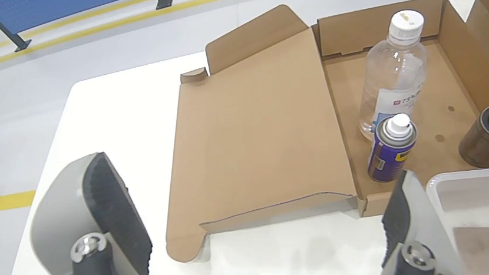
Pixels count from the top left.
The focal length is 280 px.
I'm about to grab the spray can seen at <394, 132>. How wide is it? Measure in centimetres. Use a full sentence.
Measured across, the spray can seen at <394, 132> comes to 3.8 cm.
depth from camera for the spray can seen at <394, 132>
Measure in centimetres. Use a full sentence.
The range from the camera to the spray can seen at <394, 132> is 29.7 cm.
